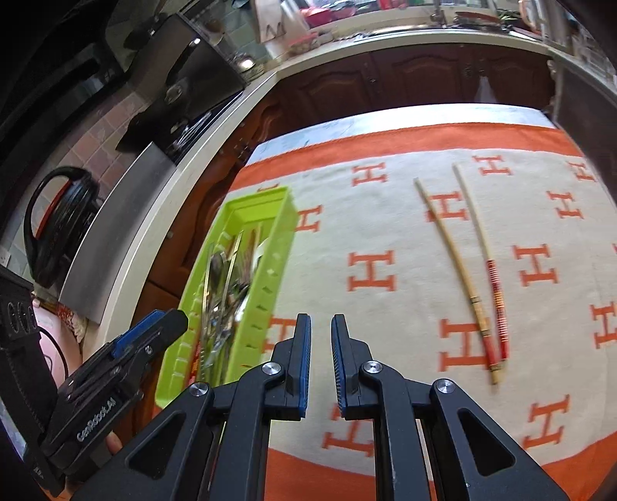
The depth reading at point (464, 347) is 0.160 metres.
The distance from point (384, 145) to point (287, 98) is 0.668 metres.
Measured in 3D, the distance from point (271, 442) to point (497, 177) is 0.390 metres.
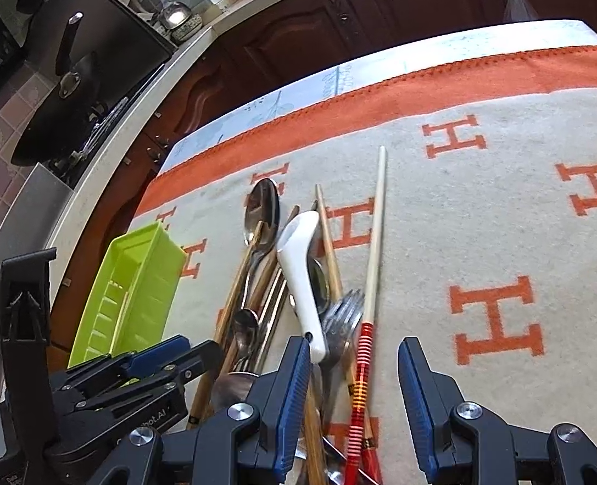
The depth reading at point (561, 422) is 0.101 metres.
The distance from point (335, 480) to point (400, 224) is 0.159 metres.
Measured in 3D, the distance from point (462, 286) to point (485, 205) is 0.057 metres.
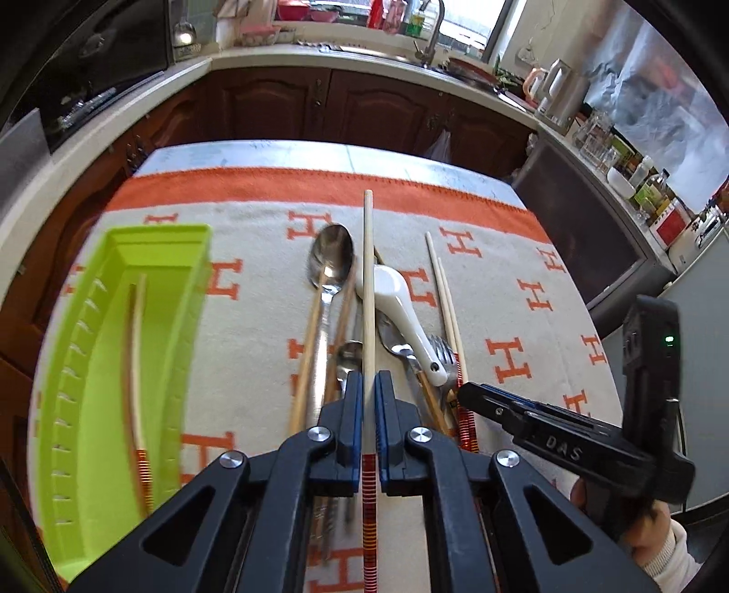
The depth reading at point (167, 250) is 0.197 metres.
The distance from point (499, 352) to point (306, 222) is 0.230 metres.
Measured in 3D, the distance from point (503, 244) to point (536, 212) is 0.658 metres.
